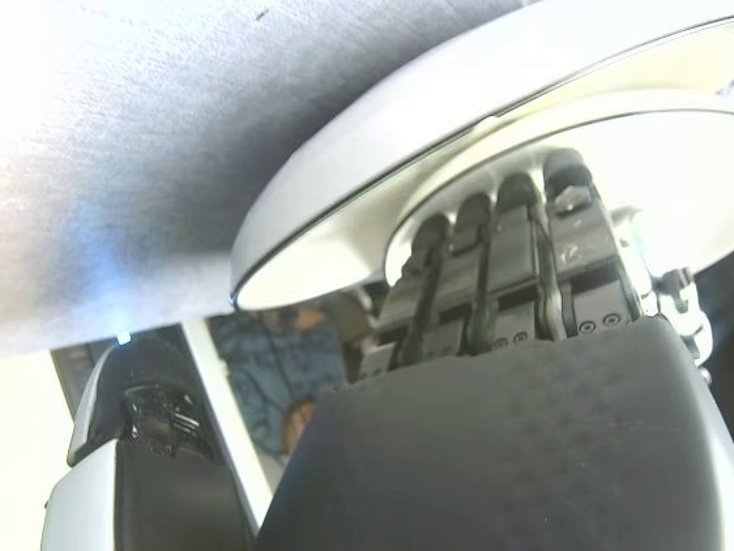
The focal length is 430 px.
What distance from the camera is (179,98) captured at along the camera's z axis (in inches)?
4.18

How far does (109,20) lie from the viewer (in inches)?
3.21

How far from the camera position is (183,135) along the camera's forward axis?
0.119 meters

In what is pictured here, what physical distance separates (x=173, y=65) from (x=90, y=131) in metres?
0.027

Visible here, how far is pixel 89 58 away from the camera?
88mm

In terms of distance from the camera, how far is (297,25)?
0.320ft

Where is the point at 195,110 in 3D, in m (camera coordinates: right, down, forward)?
(-0.042, -0.041, 0.112)

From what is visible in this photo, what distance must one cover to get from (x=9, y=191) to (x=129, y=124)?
37 mm

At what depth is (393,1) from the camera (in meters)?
0.101

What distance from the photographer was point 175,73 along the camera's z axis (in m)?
0.099

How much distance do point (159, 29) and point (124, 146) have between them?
0.038m

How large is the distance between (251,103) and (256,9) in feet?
0.094

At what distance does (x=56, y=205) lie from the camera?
0.421ft

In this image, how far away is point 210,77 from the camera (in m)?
0.103

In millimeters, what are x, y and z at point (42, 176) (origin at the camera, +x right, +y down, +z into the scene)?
(-81, -25, 115)

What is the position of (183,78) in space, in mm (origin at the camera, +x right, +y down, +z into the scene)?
(-41, -44, 101)
